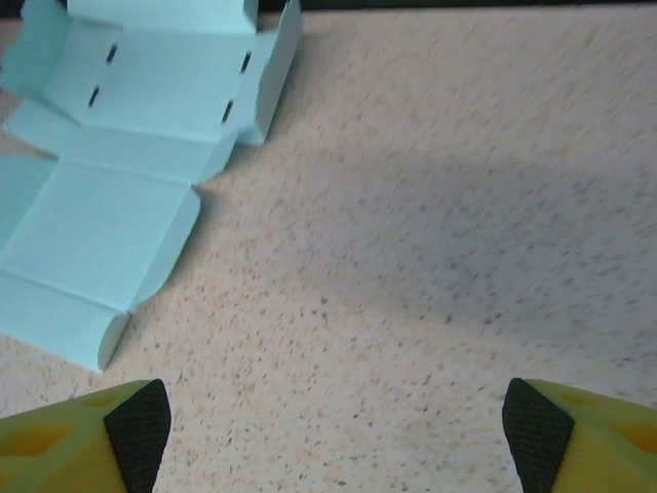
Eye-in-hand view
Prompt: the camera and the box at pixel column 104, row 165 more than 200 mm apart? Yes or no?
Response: Yes.

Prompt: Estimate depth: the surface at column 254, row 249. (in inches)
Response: Around 10.5 in.

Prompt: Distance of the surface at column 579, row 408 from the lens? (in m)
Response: Around 0.072 m.

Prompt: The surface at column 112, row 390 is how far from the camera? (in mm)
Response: Around 84 mm.

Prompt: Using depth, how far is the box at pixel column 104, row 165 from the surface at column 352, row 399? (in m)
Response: Around 0.274 m.

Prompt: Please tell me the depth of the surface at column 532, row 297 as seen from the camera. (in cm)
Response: Around 21.6 cm.

